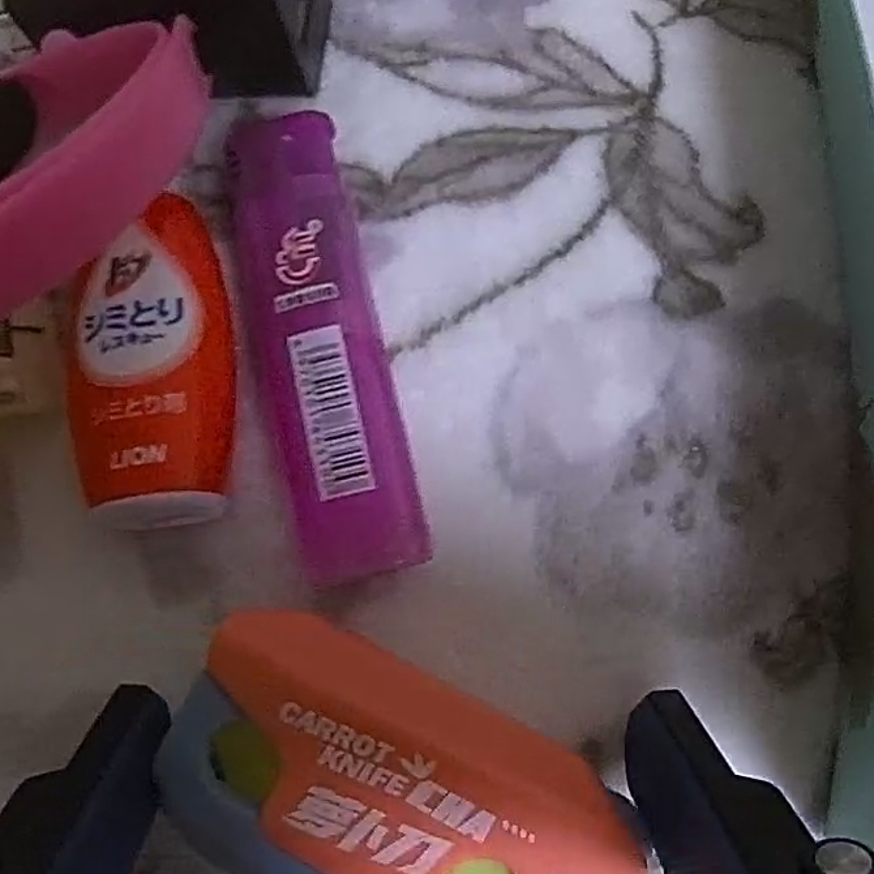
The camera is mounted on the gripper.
[request] To move the purple lighter onto the spot of the orange bottle located at (149, 315) by the shortest path, which way does it go in the image, left or right? Format: JSON
[reply] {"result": "left"}
[request] After flipping this image so top swaps with bottom, is the orange bottle located at (149, 315) on the left or right? Format: JSON
[reply] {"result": "left"}
